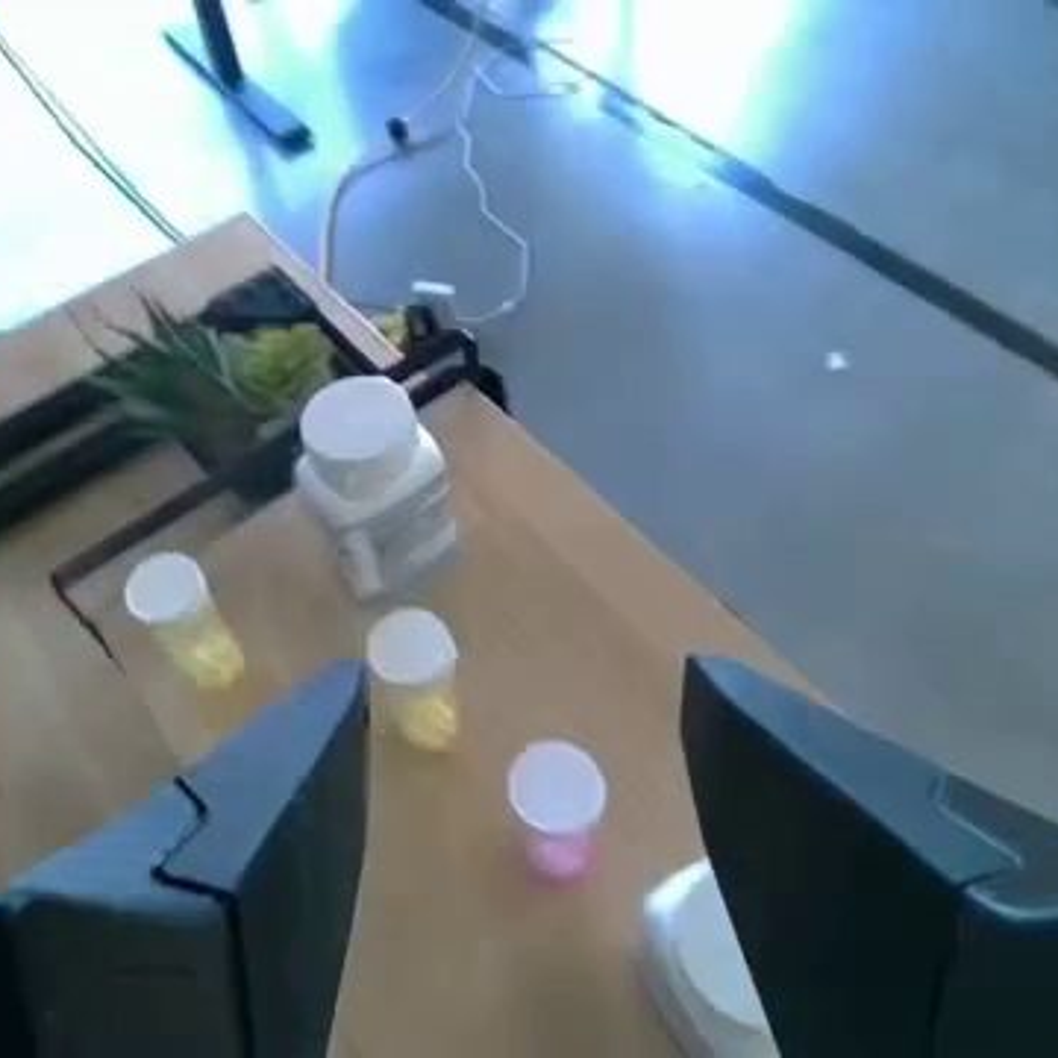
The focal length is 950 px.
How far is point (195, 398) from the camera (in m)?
0.53
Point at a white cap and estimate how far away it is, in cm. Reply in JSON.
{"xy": [559, 789], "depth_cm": 26.6}
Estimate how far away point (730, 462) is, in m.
1.67
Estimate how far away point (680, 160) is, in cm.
219.7
